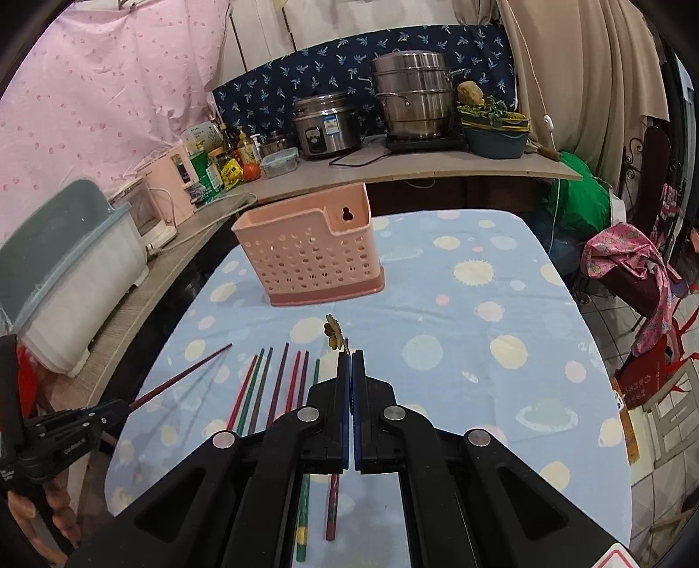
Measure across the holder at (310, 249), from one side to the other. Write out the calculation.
Real size ≈ 16.1 cm
Opposite edges: (296, 196), (319, 303)
Size in the image = √((319 − 296)² + (303 − 196)²) = 109 px
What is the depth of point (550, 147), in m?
0.772
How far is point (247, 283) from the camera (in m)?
0.499
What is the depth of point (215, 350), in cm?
38.2
